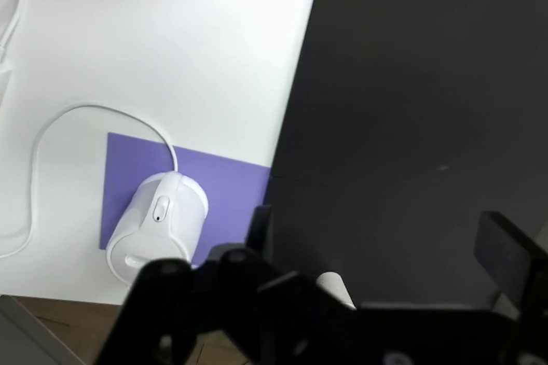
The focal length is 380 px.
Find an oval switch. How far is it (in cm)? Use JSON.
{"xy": [160, 208], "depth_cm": 54.3}
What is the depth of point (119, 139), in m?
0.669
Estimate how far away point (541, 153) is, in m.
0.751
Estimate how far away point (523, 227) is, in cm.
82.6
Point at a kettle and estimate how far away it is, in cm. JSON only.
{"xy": [148, 245], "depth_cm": 54.8}
